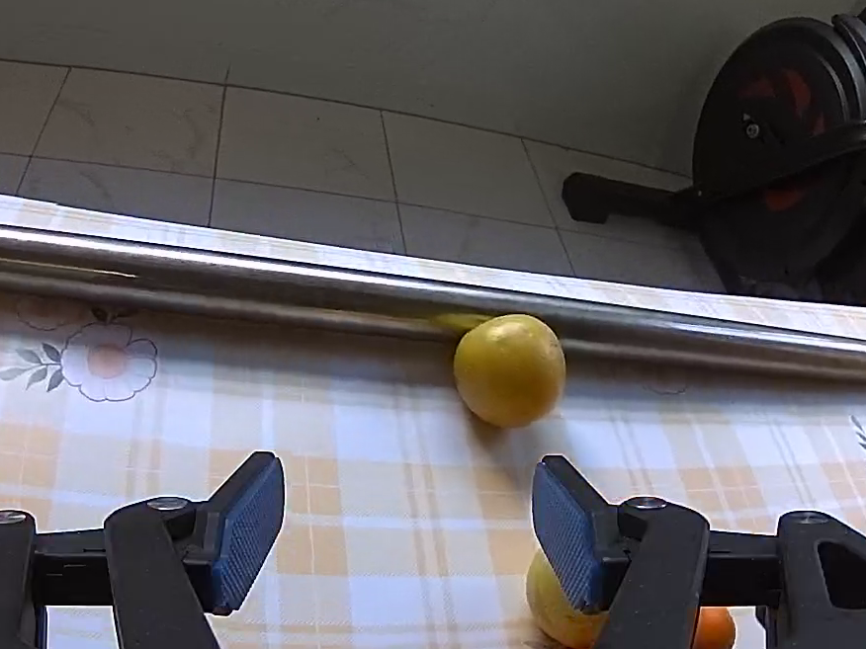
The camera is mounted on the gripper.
### Measure the width of the yellow fruit located at (x=508, y=365) from the image. Tell me briefly.
To fit around the yellow fruit located at (x=508, y=365), the fingers should spread 4.5 centimetres.

### Give me the depth of the yellow fruit located at (x=508, y=365). Tell me briefly.
In this image, the depth of the yellow fruit located at (x=508, y=365) is roughly 29.1 centimetres.

### What distance separates the exercise bike located at (x=811, y=196) from the camera? Tell me briefly.
In this image, the depth of the exercise bike located at (x=811, y=196) is roughly 105.2 centimetres.

### Find the distance between the steel pipe located at (x=222, y=284) and the camera. Tell me briefly.
In this image, the depth of the steel pipe located at (x=222, y=284) is roughly 29.7 centimetres.

